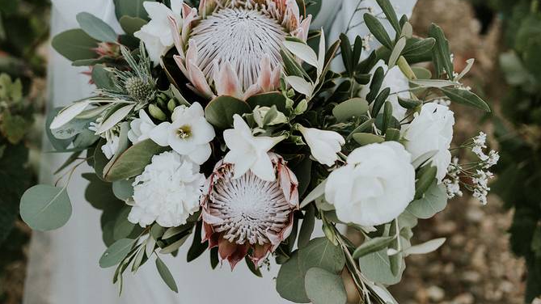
[request] Report the depth value at the round eucalyptus leaf at x=304, y=263.
[reply] 1047 millimetres.
[request] Please tell me the depth of the white flower at x=372, y=184 as seen from the camera.
[reply] 942 millimetres.
[request] Give the 3D distance separating the white flower at x=372, y=184 and the large king protea at x=238, y=35.
[reply] 190 millimetres.
[request] Checking: how far is the spot at x=238, y=94 from my camera right now?
[reply] 1017 millimetres.
[request] Distance between the spot at x=243, y=170 and the round eucalyptus leaf at x=304, y=263 please
[reply] 121 millimetres.
[request] The spot at x=238, y=94 is how far from the spot at x=328, y=251?
[reply] 162 millimetres.
[request] Does the spot at x=243, y=170 sit beyond the 2000 millimetres mark from the camera? Yes or no?
[reply] No.
